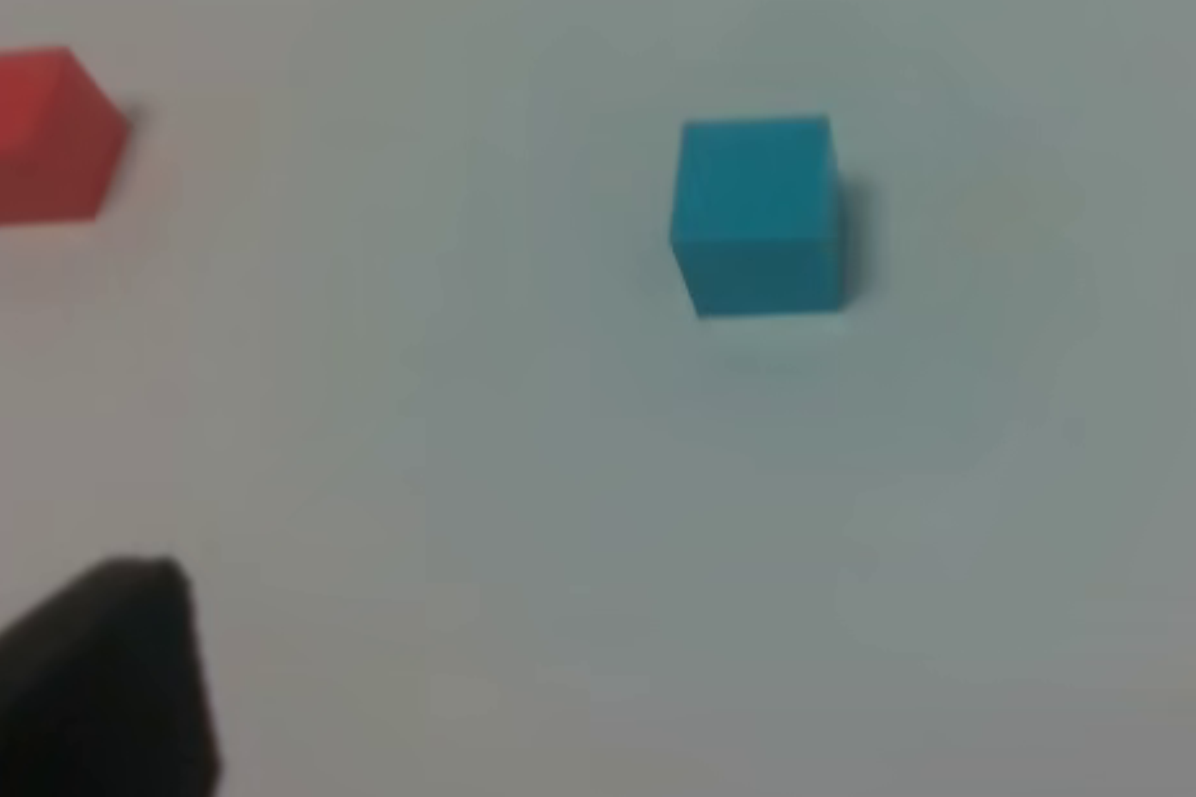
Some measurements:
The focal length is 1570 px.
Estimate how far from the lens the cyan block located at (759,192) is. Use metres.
0.408m.
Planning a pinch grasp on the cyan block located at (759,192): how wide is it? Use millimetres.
Best guess: 43mm.
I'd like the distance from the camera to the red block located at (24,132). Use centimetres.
It's 47.0cm away.
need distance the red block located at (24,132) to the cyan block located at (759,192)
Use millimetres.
roughly 227mm
